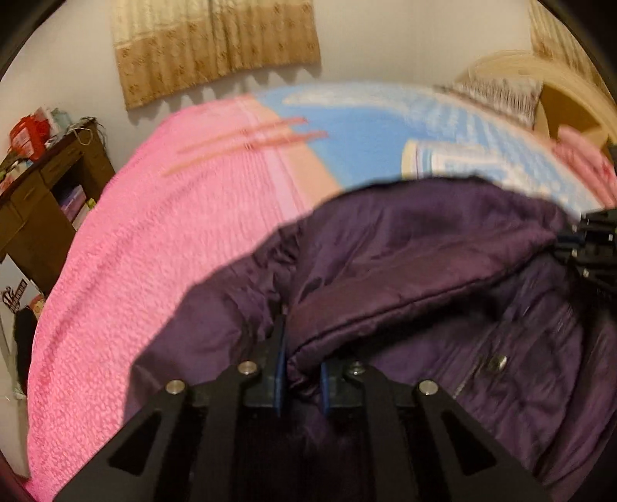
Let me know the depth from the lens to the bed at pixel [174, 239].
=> Somewhere near 18.4 centimeters.
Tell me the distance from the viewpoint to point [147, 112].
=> Roughly 117.1 centimeters from the viewpoint.
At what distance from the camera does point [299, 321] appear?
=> I'd estimate 10.0 centimeters.
